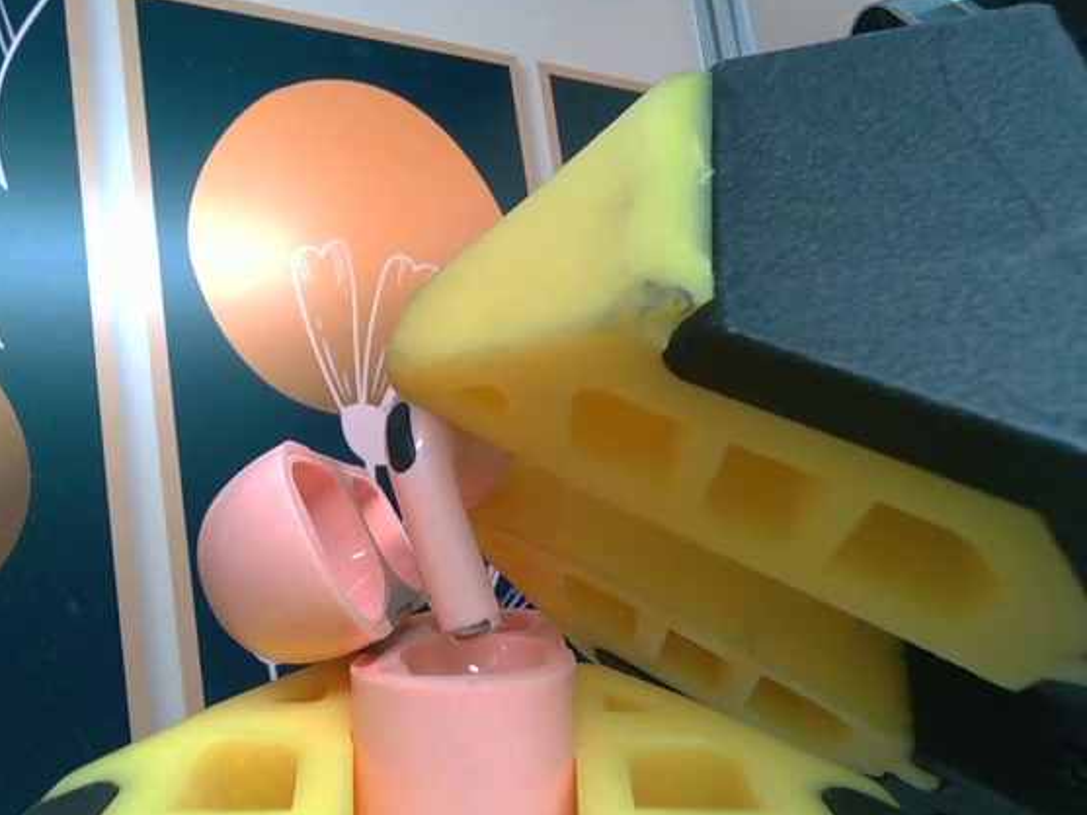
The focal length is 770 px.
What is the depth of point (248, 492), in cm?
7.4
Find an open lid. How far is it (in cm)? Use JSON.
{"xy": [297, 552], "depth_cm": 7.0}
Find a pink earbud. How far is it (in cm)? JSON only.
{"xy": [440, 533], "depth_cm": 7.6}
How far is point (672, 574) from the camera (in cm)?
8.6
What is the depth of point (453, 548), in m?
0.08
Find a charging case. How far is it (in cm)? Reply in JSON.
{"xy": [463, 776], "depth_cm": 6.3}
